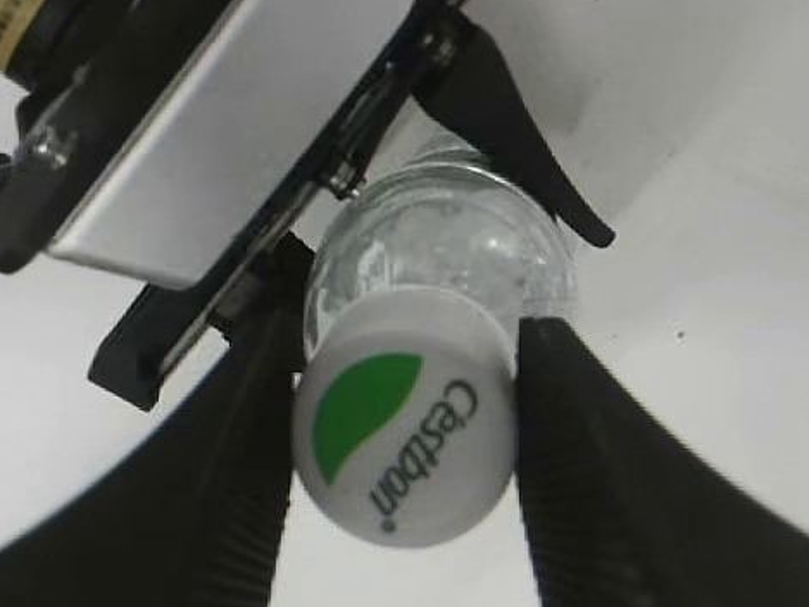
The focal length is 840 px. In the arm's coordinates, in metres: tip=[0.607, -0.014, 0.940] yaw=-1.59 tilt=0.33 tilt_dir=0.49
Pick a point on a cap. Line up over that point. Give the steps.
Cap: at (404, 438)
Going straight down, the gripper lands at: (408, 382)
Error right in the picture ≈ 0.002 m
Error up in the picture ≈ -0.001 m
Picture right, in the arm's axes = (cos(yaw), sin(yaw)) = (cos(-1.59), sin(-1.59)) = (-0.019, -1.000)
Picture up, in the arm's axes = (-sin(yaw), cos(yaw)) = (1.000, -0.019)
Move = error right × picture right + error up × picture up = 0.002 × (-0.019, -1.000) + (-0.001) × (1.000, -0.019) = (-0.001, -0.002) m
Goal = tip + move = (0.607, -0.014) + (-0.001, -0.002) = (0.606, -0.016) m
Length of the move = √((-0.001)² + (-0.002)²) = 0.002 m
Lined up before the move (within 0.02 m)? 0.002 < 0.02, so yes
